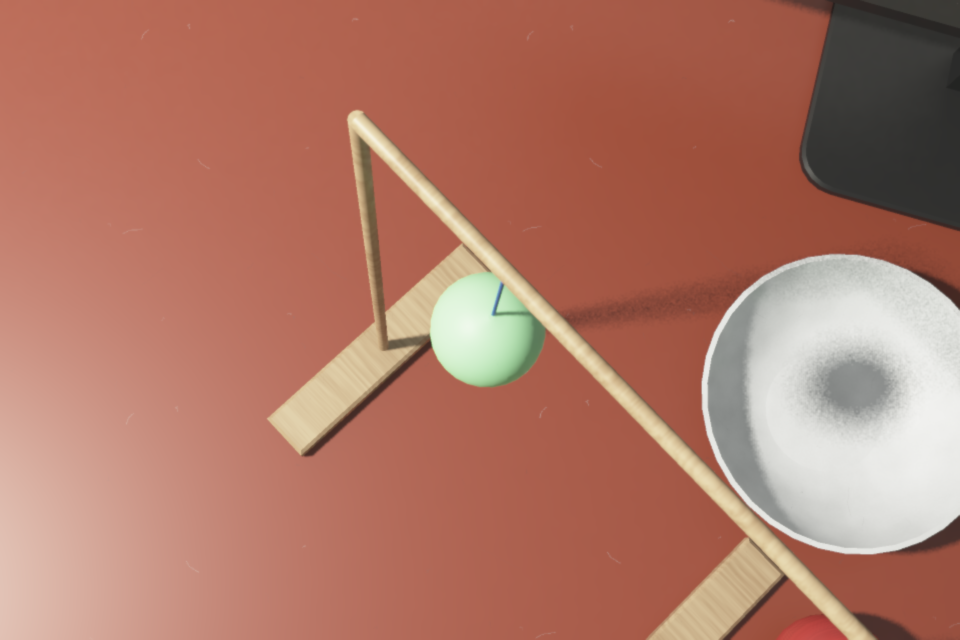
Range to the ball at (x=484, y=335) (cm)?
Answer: 43.3 cm
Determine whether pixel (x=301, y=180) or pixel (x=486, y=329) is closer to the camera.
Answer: pixel (x=486, y=329)
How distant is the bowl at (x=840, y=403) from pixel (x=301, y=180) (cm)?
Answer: 36.3 cm
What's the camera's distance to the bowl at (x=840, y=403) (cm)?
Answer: 75.3 cm
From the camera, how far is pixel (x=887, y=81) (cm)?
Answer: 79.6 cm
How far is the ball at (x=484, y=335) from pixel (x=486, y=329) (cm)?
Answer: 0.2 cm
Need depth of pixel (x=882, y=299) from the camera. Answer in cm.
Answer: 74.3 cm
